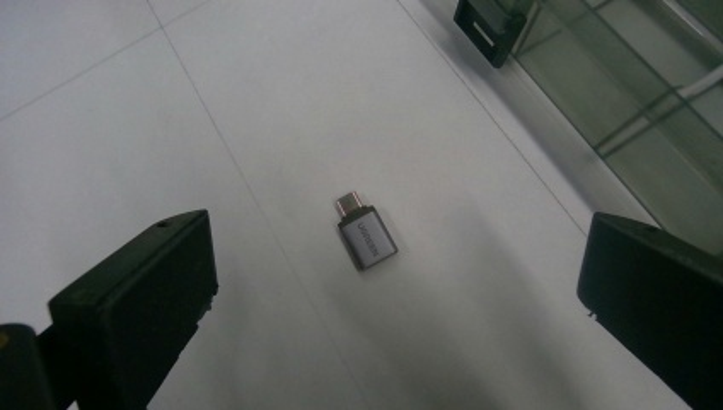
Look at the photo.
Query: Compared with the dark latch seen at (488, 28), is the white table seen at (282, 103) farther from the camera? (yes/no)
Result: yes
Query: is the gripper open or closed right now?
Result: it's open, with a wide gap between the two black fingers.
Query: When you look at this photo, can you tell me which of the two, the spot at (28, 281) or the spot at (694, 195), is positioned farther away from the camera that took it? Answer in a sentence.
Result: Of the two, the spot at (28, 281) and the spot at (694, 195), the farther is the spot at (28, 281).
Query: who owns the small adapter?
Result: can't tell who owns it from the photo.
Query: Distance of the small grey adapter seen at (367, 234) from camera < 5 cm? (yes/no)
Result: no
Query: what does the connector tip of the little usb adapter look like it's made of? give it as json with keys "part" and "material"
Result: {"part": "connector tip", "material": "metal"}
